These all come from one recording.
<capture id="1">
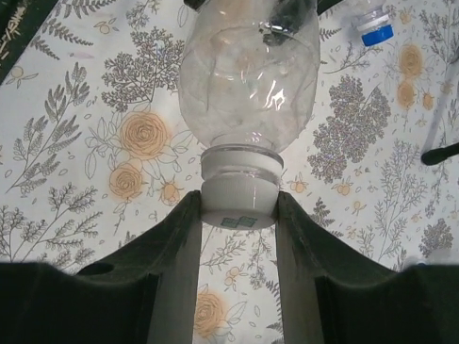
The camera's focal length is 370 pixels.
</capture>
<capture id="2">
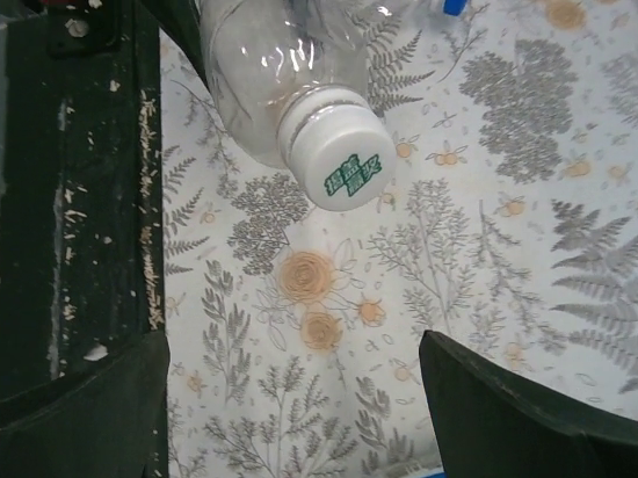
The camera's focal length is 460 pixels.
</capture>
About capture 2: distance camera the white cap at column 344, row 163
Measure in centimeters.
12.7
